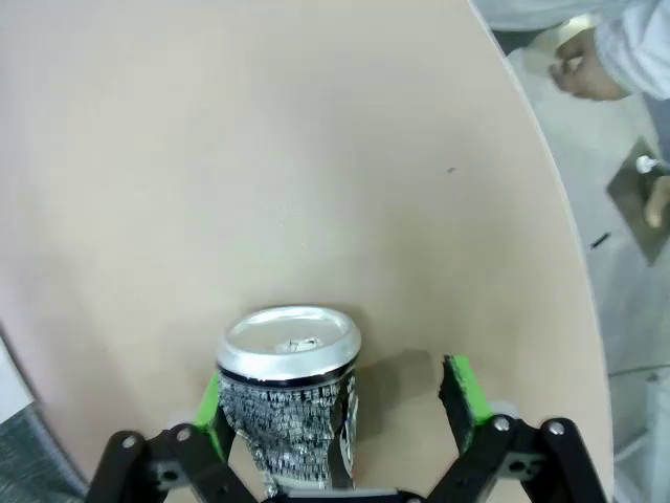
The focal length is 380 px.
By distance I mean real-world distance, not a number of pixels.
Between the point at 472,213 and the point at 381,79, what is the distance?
0.067 m

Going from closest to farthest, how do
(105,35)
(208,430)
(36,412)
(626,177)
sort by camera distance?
(208,430), (105,35), (36,412), (626,177)

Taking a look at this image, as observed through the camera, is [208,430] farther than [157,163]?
No

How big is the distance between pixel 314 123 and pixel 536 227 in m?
0.106

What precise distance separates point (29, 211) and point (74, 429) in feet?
0.416

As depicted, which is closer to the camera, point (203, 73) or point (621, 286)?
point (203, 73)

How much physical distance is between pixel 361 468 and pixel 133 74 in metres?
0.219

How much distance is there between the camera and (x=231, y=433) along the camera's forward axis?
12.8 cm

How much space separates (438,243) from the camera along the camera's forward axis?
0.153 metres

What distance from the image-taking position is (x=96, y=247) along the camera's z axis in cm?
15.4

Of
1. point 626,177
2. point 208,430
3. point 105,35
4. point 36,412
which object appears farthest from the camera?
point 626,177

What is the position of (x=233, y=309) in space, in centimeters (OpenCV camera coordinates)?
(-4.4, 2.1, 15.8)

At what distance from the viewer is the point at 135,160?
0.148 metres

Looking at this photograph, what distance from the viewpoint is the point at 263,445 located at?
0.124m

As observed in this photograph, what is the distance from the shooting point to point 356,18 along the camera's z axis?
13.8 centimetres

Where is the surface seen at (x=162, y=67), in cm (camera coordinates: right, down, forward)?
(-7.7, -8.6, 14.1)

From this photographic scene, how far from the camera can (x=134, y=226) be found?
0.500 feet

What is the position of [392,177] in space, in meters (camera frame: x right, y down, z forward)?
(0.023, -0.033, 0.149)

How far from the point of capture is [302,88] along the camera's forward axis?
0.143 m

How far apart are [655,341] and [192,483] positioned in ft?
5.513

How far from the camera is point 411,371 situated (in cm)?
16.2

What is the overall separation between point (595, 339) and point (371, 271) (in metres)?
0.124

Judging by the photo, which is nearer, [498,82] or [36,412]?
[498,82]
